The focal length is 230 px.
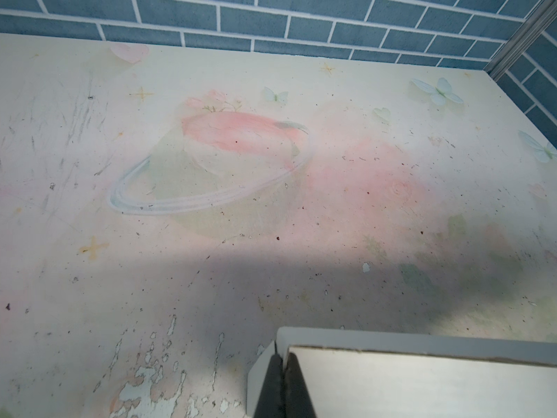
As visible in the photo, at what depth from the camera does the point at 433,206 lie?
34.5 cm

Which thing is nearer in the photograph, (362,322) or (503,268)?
(362,322)

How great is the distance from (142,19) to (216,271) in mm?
421

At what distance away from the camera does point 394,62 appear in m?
0.579

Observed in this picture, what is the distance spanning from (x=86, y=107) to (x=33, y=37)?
0.516ft

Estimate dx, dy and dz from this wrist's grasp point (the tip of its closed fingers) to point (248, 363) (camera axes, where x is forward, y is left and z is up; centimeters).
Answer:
(11.3, 2.7, -7.2)

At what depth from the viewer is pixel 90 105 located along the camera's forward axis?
1.053ft

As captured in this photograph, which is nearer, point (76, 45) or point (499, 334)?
point (499, 334)

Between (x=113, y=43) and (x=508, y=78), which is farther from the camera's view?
(x=508, y=78)

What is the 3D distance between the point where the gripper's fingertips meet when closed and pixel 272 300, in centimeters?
14.8

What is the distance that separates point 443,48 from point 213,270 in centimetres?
70.5

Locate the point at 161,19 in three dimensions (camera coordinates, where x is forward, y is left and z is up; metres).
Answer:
(0.419, 0.194, 0.292)

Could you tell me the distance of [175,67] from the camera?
1.283ft

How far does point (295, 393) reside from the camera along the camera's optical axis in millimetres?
67

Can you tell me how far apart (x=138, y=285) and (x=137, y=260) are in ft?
0.080

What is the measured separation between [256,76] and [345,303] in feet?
1.214

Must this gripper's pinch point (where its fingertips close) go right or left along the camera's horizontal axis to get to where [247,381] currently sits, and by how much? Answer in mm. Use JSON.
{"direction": "left", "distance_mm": 28}

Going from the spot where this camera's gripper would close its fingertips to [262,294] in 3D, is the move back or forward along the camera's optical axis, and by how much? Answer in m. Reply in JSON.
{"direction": "forward", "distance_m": 0.146}

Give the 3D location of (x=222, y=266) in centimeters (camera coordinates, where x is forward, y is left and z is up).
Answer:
(24.3, 5.9, -5.7)

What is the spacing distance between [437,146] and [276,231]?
0.345 m

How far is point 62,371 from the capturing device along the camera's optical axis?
0.178 m

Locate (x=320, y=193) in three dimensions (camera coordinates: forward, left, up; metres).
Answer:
(0.316, -0.056, 0.017)

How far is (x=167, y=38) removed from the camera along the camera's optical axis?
441 millimetres

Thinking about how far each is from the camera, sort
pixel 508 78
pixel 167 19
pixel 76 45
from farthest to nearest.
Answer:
pixel 508 78
pixel 167 19
pixel 76 45

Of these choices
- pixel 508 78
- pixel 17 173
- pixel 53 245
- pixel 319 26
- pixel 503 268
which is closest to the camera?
pixel 53 245

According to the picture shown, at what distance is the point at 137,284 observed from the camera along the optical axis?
22.0 cm

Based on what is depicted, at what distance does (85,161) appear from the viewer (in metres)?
0.277
